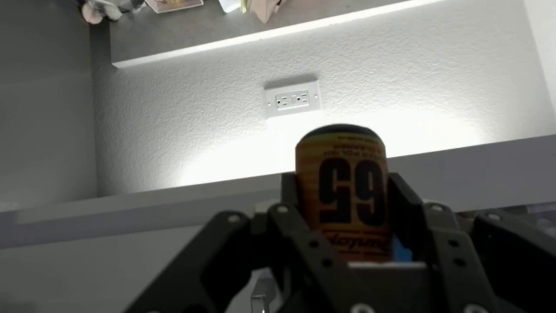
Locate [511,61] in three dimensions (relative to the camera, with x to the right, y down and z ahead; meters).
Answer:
(0.425, -0.177, 0.588)

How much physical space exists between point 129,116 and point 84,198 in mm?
196

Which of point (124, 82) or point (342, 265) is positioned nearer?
point (342, 265)

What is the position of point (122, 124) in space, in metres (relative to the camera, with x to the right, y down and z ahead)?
(-0.350, -0.073, 0.709)

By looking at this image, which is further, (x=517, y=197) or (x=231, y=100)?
(x=231, y=100)

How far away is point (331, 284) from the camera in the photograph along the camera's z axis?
0.08 meters

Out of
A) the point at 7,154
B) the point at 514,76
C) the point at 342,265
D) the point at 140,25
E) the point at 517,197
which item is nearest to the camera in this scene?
the point at 342,265

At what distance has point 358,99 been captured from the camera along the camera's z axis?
0.63 meters

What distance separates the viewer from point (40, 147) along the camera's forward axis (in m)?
0.54

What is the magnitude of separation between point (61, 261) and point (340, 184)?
325 mm

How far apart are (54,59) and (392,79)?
0.65m

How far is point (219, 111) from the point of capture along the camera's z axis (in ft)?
2.21

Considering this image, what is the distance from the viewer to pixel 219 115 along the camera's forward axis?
0.67m

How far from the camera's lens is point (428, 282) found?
0.09m

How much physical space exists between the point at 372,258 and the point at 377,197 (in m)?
0.03

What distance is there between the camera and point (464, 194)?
0.934 ft

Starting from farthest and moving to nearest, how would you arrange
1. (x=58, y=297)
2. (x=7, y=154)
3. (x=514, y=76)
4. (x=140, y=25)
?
(x=140, y=25) > (x=514, y=76) > (x=7, y=154) > (x=58, y=297)

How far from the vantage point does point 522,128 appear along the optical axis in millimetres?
571

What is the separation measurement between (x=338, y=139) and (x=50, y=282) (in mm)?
344

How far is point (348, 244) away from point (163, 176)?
61.2cm

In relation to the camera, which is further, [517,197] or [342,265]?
[517,197]

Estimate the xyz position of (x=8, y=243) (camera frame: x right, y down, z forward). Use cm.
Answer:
(-29.8, 9.5, 35.0)

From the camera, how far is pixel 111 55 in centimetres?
72.4
